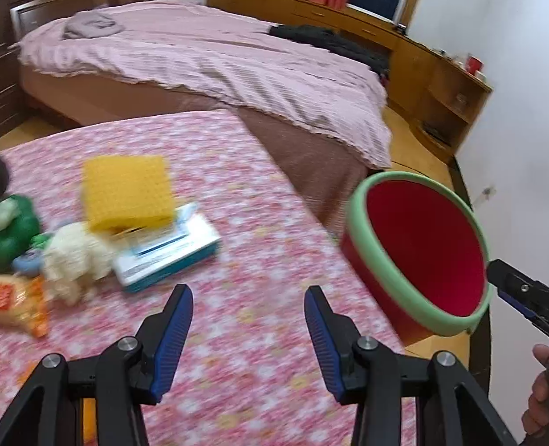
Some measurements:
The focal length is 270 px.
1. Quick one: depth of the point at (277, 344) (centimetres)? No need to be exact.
Approx. 20 cm.
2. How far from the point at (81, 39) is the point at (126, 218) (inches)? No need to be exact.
Approx. 55 in.
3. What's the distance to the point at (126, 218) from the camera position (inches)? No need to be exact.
Approx. 7 in.
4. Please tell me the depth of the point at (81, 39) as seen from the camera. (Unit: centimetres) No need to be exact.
Approx. 87 cm.
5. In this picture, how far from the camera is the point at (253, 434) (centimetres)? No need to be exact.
Approx. 15 cm.
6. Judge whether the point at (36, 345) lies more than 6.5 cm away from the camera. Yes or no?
Yes.
